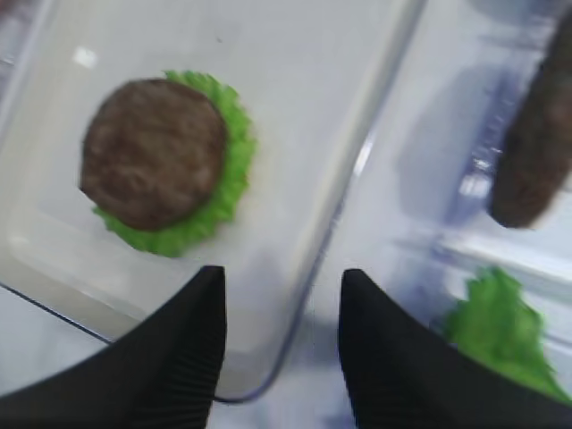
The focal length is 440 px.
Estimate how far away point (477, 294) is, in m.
0.176
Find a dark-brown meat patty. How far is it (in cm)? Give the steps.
Pixel: (155, 138)
Edges: (118, 218), (189, 89)
Apparent span = √((189 - 118)² + (218 - 89)²) = 147 px
Physical span ≈ 8.6 cm
Depth = focal length × physical span / apparent span = 440 × 8.6 / 147 = 25.7 cm
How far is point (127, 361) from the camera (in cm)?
7.0
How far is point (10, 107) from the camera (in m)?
0.317
